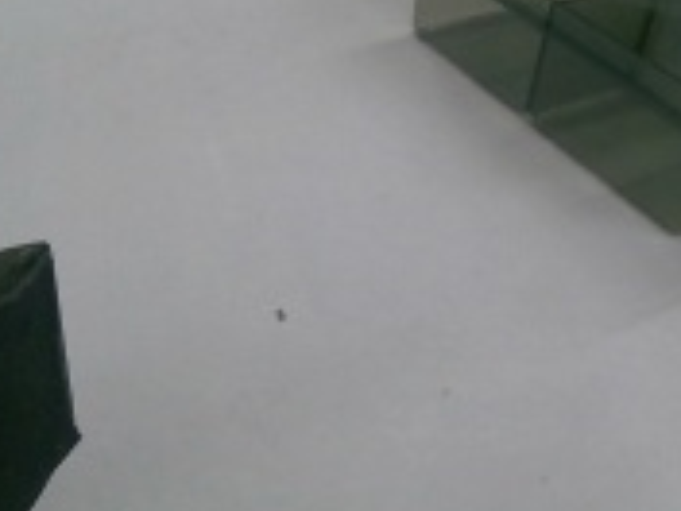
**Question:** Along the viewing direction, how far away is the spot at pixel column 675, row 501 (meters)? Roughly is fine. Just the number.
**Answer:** 0.17

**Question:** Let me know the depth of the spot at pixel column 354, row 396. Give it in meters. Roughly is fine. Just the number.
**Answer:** 0.18

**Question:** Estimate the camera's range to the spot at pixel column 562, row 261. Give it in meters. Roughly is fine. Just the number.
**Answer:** 0.22

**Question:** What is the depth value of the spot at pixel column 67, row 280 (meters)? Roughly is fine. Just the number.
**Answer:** 0.20

